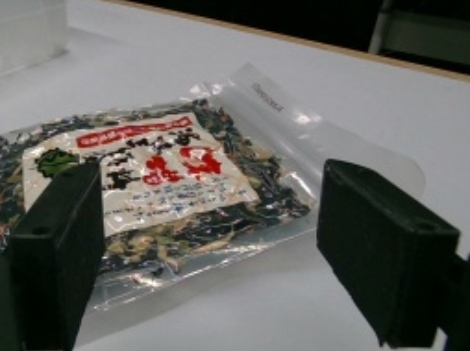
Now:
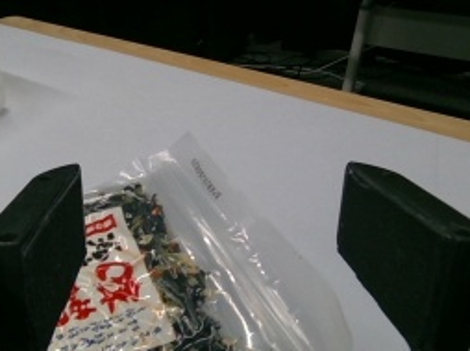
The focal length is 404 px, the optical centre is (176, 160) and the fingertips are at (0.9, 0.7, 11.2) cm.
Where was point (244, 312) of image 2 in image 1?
[315, 184]
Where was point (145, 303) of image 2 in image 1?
[227, 175]
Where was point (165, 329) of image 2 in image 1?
[249, 191]
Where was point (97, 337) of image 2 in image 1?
[189, 193]
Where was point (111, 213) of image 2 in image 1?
[186, 115]
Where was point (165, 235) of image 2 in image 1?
[237, 133]
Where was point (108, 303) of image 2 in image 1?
[194, 174]
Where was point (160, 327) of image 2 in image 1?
[244, 190]
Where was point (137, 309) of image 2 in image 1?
[221, 178]
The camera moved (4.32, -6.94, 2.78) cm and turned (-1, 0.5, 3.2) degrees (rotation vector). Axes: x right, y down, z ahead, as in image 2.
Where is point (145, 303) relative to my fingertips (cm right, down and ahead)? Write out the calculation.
In image 1: (227, 175)
Lens distortion: small
Corrected for the turn = (227, 175) rotated by (1, -0.5, -3.2) degrees = (224, 165)
Disparity in y = 165 - 303 = -138 px
Pixels from centre = 165 - 160 = 5 px
Depth = (focal length * move down - pixels from centre * move ahead) / disparity = (404 * (-6.94) - 5 * 2.78) / (-138) = (-2803.76 - 13.9) / (-138) = -2817.66 / (-138) = 20.4 cm
Right of the camera = (x - centre x) * depth / focal length = (145 - 176) * 20.4 / 404 = -1.6 cm
Down from the camera = (y - centre y) * depth / focal length = (303 - 160) * 20.4 / 404 = 7.2 cm
Offset = (right, down, depth) - fingertips = (-1.6, 7.2, 20.4) - (0.9, 0.7, 11.2) = (-2.5, 6.5, 9.2) cm
Between the fingers? no
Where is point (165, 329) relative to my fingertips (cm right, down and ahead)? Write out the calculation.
In image 1: (249, 191)
Lens distortion: small
Corrected for the turn = (249, 191) rotated by (1, -0.5, -3.2) degrees = (247, 180)
Disparity in y = 180 - 329 = -149 px
Pixels from centre = 180 - 160 = 20 px
Depth = (focal length * move down - pixels from centre * move ahead) / disparity = (404 * (-6.94) - 20 * 2.78) / (-149) = (-2803.76 - 55.6) / (-149) = -2859.36 / (-149) = 19.2 cm
Right of the camera = (x - centre x) * depth / focal length = (165 - 176) * 19.2 / 404 = -0.5 cm
Down from the camera = (y - centre y) * depth / focal length = (329 - 160) * 19.2 / 404 = 8.0 cm
Offset = (right, down, depth) - fingertips = (-0.5, 8.0, 19.2) - (0.9, 0.7, 11.2) = (-1.4, 7.3, 8.0) cm
Between the fingers? no
